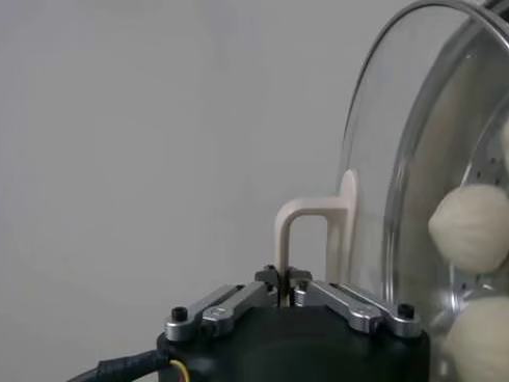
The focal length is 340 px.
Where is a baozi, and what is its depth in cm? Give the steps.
Pixel: (474, 226)
Edge pixels: (449, 262), (502, 191)
Span in the image = √((502 - 449)² + (262 - 191)²) = 89 px
Physical span ≈ 7.2 cm
Depth = focal length · physical span / span in the image = 340 · 7.2 / 89 = 27.5 cm
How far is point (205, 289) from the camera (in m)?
0.61
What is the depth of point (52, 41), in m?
0.56
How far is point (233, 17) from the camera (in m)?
0.54
